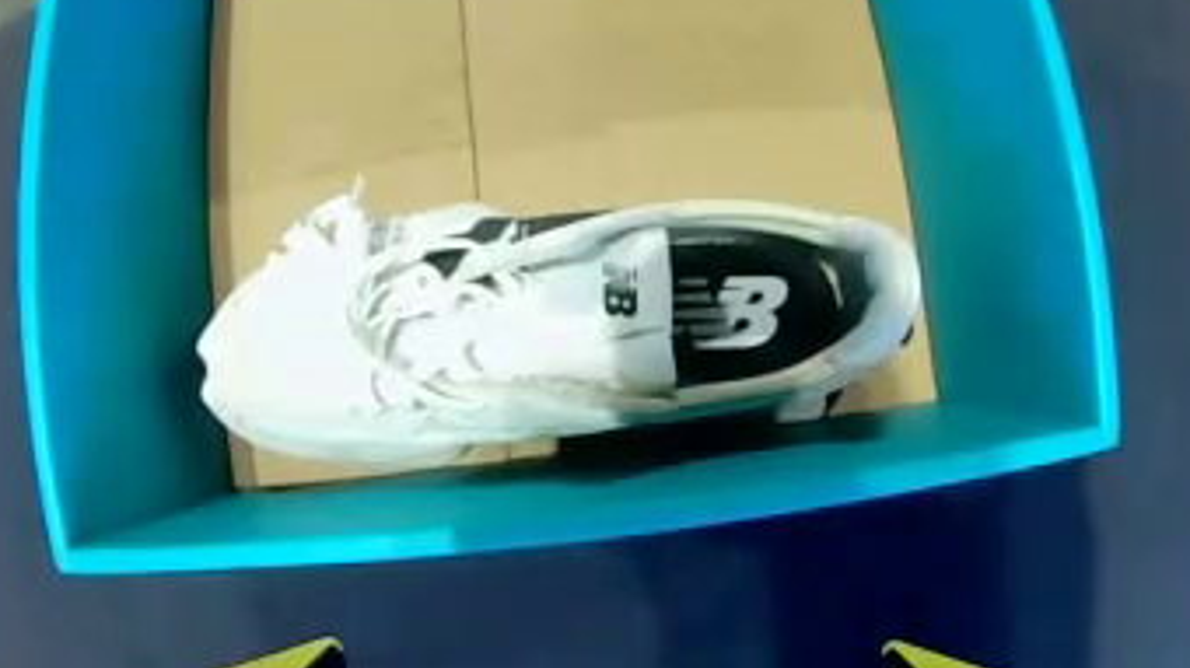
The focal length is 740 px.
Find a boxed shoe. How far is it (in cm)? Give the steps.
Location: (568, 323)
Edge pixels: (553, 442), (561, 214)
Span in the image = sqrt((561 - 553)^2 + (442 - 214)^2) = 228 px
Actual span: about 7.6 cm
Depth = focal length * actual span / span in the image = 740 * 7.6 / 228 = 24.7 cm
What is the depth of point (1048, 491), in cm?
34.7
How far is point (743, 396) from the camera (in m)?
0.25
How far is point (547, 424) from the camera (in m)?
0.24
